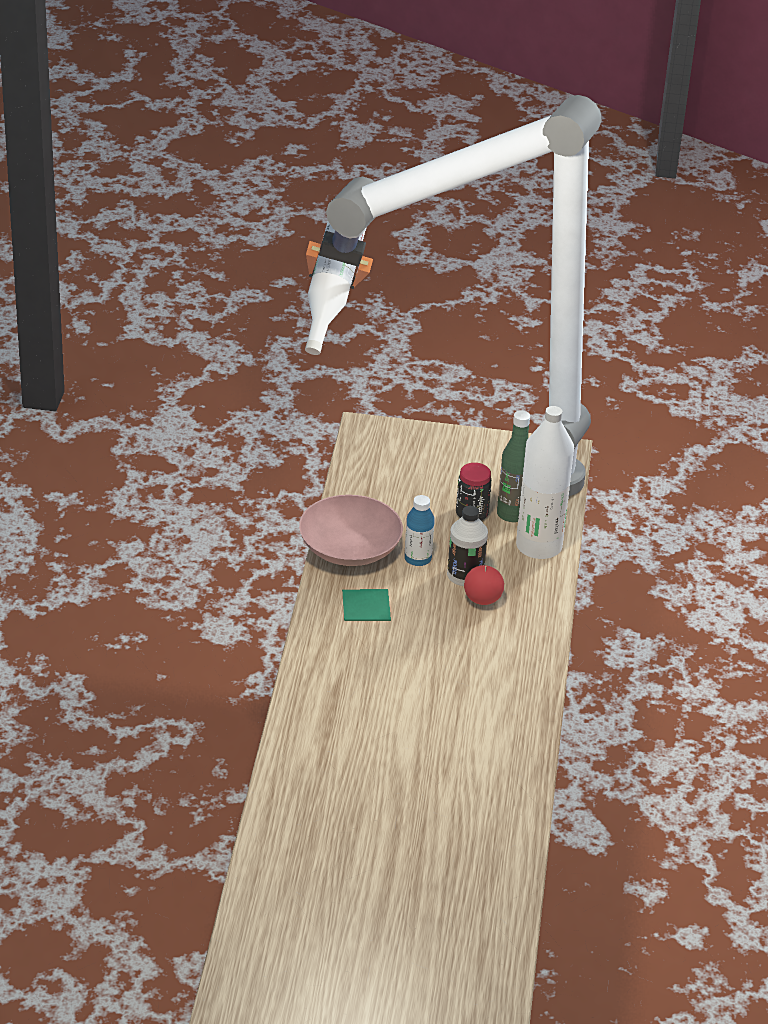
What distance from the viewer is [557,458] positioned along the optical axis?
4266 mm

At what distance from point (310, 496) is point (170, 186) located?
1442 millimetres

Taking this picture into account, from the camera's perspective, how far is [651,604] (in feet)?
17.235

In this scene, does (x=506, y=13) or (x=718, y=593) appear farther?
(x=506, y=13)

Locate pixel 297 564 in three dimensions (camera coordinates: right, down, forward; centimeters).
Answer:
(-19.5, 11.8, 530.7)

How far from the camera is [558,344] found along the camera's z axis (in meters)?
4.372

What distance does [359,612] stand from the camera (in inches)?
167.78

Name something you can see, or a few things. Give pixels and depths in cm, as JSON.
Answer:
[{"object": "bottle", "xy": [419, 532], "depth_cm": 432.7}]

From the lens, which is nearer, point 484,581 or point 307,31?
point 484,581

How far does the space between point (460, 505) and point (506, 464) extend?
0.125 metres

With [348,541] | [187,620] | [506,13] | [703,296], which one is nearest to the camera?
[348,541]

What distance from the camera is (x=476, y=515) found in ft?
13.984

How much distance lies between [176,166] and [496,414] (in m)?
1.428

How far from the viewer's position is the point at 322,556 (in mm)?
4324

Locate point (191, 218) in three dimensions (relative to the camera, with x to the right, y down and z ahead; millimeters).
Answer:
(-527, -803, 6443)

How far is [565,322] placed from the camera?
4.338m

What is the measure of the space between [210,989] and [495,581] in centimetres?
102.5

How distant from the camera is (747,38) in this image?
664.5 centimetres
